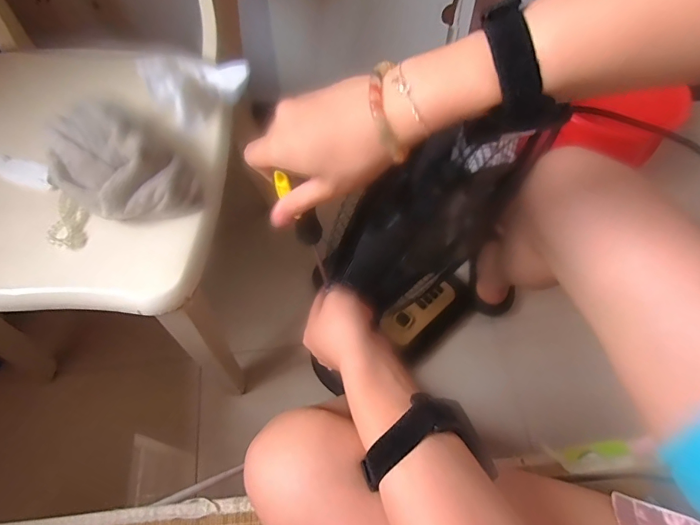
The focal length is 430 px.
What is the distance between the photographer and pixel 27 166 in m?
0.500

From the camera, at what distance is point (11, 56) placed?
60.0cm

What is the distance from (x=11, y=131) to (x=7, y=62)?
0.457 ft

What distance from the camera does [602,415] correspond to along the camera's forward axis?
80.9 cm

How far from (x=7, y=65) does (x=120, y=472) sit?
67.5 cm

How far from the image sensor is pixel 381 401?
1.040ft

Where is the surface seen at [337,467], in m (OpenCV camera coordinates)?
(-0.009, 0.147, 0.305)

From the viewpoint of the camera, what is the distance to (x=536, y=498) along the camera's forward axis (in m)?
0.334

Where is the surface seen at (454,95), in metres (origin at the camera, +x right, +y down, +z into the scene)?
(0.060, -0.097, 0.246)

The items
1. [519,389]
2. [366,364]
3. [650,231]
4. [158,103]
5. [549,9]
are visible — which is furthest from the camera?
[519,389]

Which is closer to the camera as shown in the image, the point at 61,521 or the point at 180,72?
the point at 61,521

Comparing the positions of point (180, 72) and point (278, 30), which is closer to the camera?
point (180, 72)

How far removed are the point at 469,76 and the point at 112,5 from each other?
0.837 metres

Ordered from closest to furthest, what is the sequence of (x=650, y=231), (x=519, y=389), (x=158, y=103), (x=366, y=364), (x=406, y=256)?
1. (x=366, y=364)
2. (x=650, y=231)
3. (x=158, y=103)
4. (x=406, y=256)
5. (x=519, y=389)

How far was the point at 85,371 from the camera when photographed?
0.833 meters

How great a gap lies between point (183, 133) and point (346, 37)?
0.511 meters

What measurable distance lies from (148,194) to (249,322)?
443mm

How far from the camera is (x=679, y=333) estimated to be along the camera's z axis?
0.376 meters

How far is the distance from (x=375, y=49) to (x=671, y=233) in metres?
0.698

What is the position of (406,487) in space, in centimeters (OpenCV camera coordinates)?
(3.6, 14.4, 27.2)

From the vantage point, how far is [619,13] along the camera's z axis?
0.206 m

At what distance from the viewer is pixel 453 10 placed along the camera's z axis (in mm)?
790

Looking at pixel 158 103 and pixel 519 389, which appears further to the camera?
pixel 519 389
